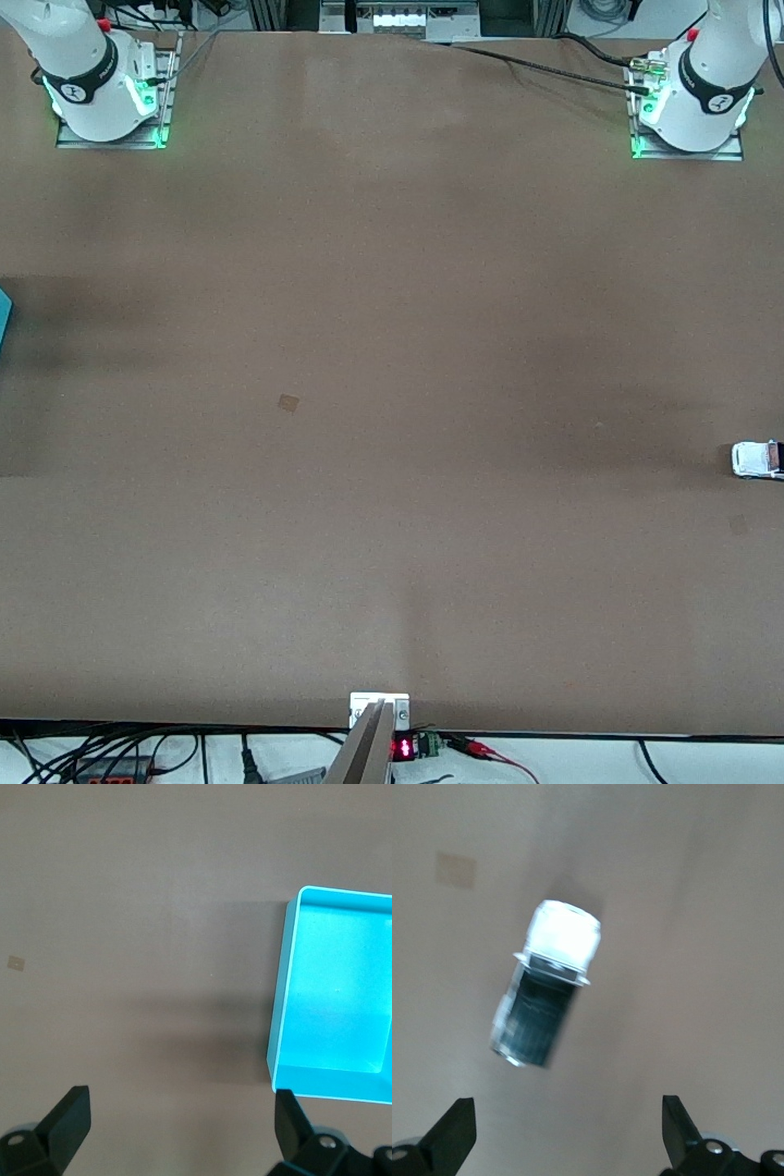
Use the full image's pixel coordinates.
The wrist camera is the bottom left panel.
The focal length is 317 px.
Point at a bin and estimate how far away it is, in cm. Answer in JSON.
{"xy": [350, 987], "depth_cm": 56.0}
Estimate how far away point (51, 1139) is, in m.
0.114
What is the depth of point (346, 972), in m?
0.556
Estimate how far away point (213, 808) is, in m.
0.519
